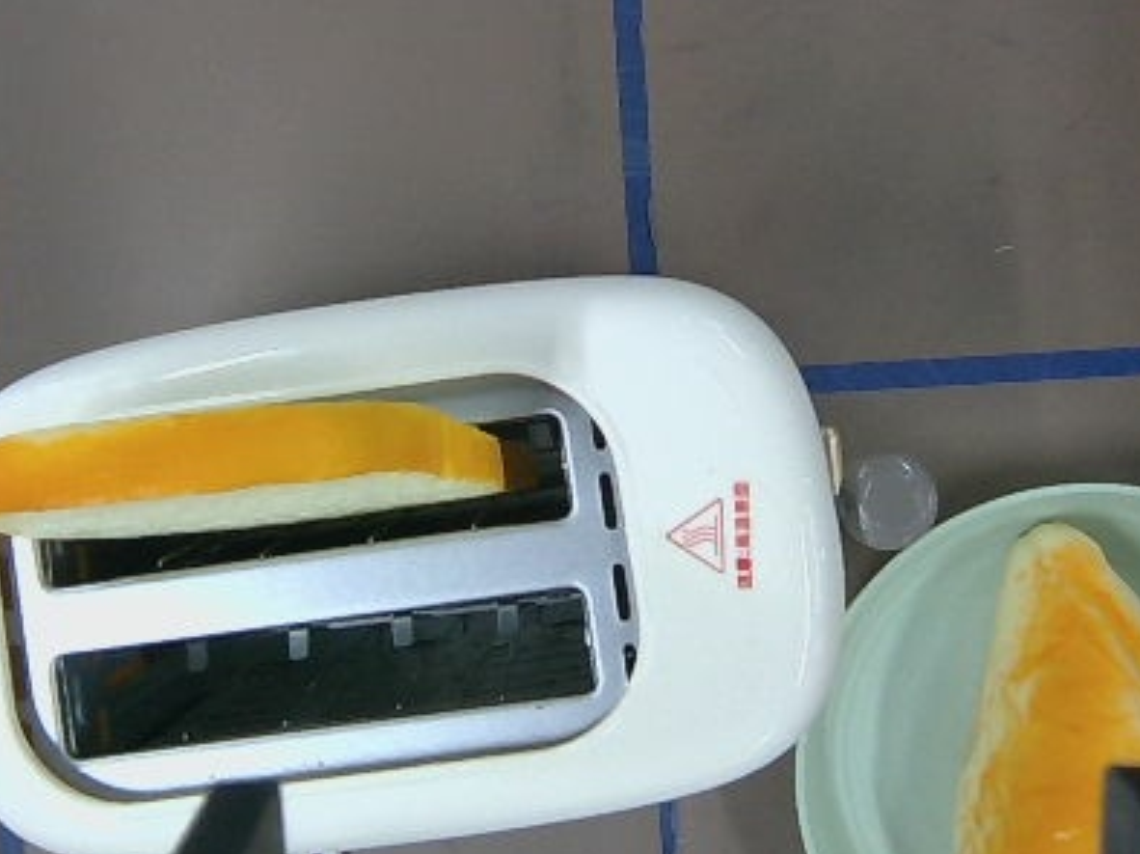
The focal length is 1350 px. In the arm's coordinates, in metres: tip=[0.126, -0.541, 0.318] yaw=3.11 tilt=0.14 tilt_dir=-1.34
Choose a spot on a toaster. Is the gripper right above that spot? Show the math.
Toaster: at (600, 635)
Going straight down, the gripper lands at: (663, 575)
Offset right in the image ≈ -0.016 m
Offset up in the image ≈ -0.014 m
Image right, in the arm's axes = (cos(yaw), sin(yaw)) = (cos(3.11), sin(3.11)) = (-1.000, 0.032)
Image up, in the arm's axes = (-sin(yaw), cos(yaw)) = (-0.032, -1.000)
Move = offset right · image right + offset up · image up = -0.016 · (-1.000, 0.032) + (-0.014) · (-0.032, -1.000) = (0.016, 0.013) m
New position = tip + move = (0.126, -0.541) + (0.016, 0.013) = (0.142, -0.528) m
Distance to move = √(0.016² + 0.013²) = 0.021 m
Lined up (within 0.02 m)? 0.021 ≥ 0.02, so no
